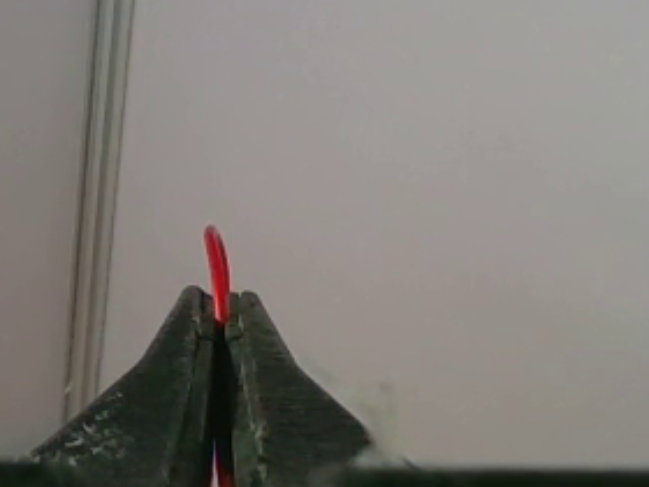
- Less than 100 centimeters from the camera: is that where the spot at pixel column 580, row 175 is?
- Yes.
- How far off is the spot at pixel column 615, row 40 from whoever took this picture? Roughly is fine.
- Roughly 58 centimeters.
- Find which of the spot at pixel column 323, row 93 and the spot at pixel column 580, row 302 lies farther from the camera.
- The spot at pixel column 323, row 93.
